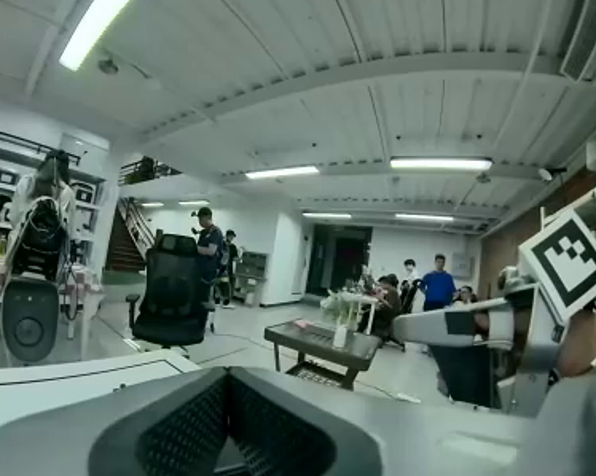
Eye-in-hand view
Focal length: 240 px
Where along the depth axis is point <338, 358>, counting from the camera? A rough figure will do. Answer: 1.2 metres.
Given point <435, 234> and point <396, 351>, return the one farther from the camera. Answer: Point <435, 234>.
For the log: distance between point <338, 358> and point <223, 174>? A rough figure will do. Answer: 4.5 metres.
